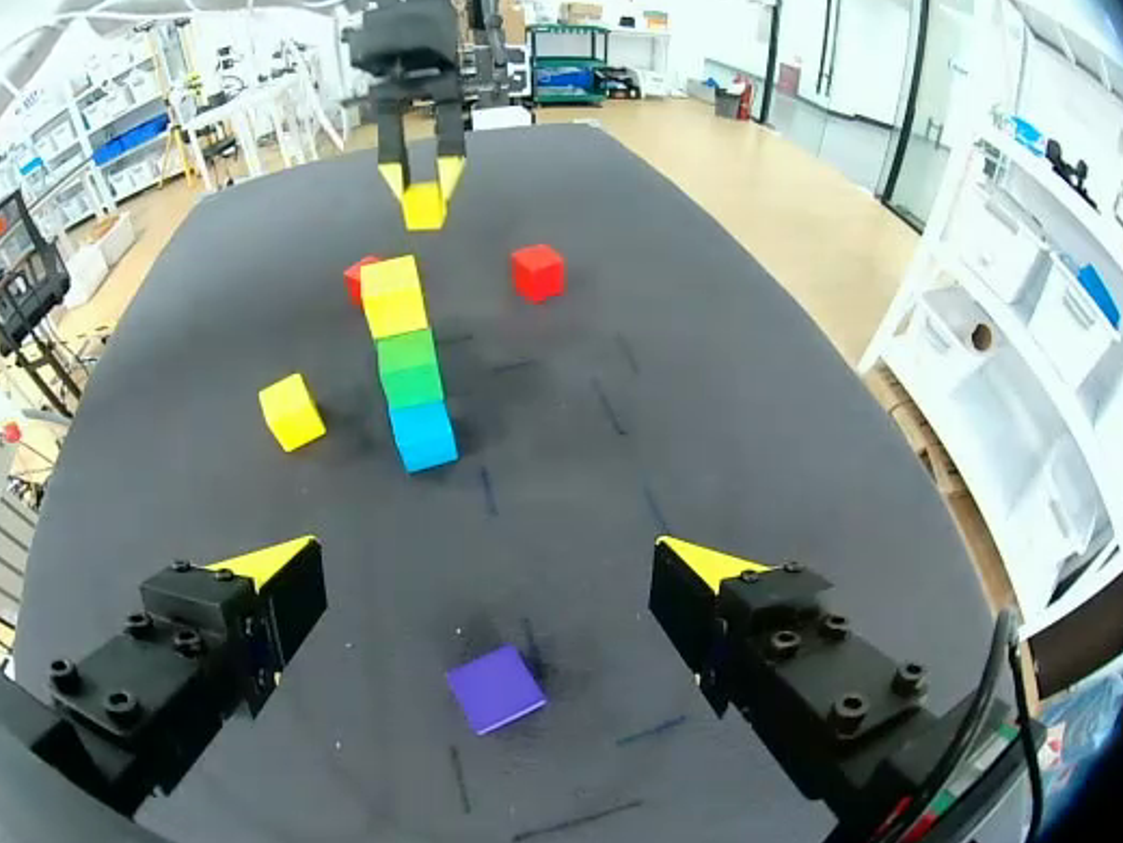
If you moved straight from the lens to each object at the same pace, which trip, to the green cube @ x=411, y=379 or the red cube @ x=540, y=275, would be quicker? the green cube
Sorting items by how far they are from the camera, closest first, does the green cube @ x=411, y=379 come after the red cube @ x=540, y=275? no
